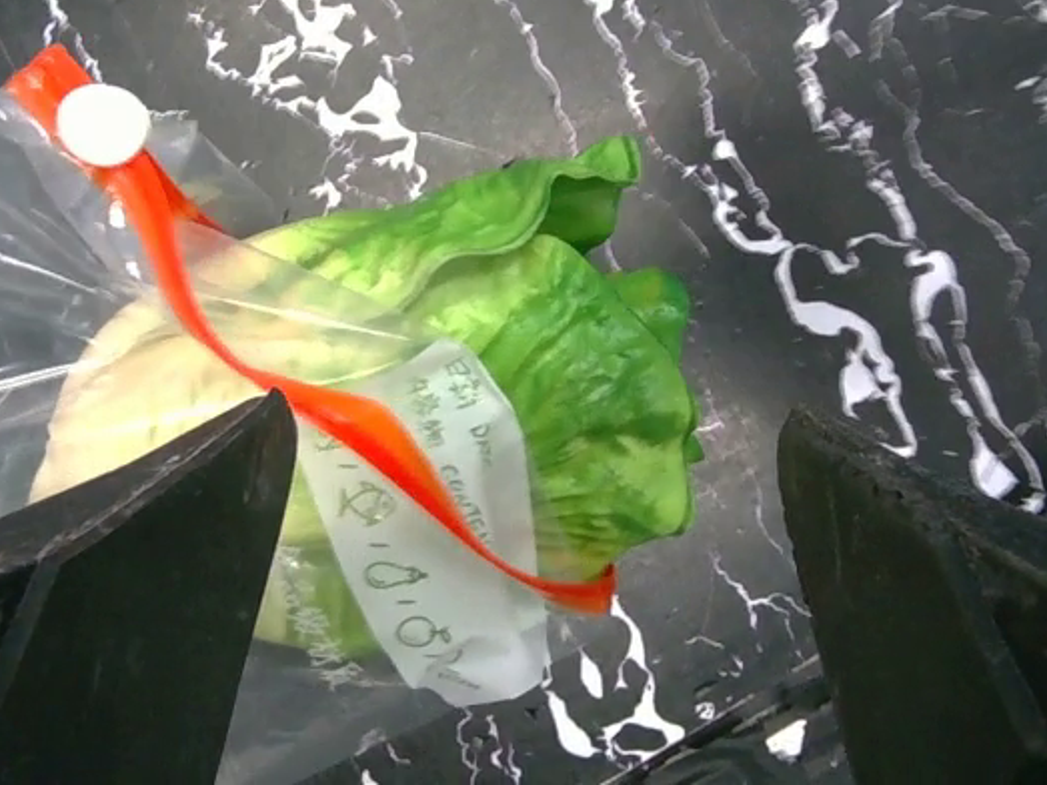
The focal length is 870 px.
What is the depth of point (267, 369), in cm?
18.2
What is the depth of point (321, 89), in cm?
29.3
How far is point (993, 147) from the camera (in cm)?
32.4
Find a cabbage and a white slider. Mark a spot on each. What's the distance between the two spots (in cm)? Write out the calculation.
Cabbage: at (467, 259), depth: about 19.6 cm
White slider: at (101, 113), depth: about 16.9 cm
Offset across the image: about 7.5 cm
Depth offset = 19.6 - 16.9 = 2.7 cm
Total distance = sqrt(offset across the image^2 + depth offset^2) = sqrt(7.5^2 + 2.7^2) = 8.0 cm
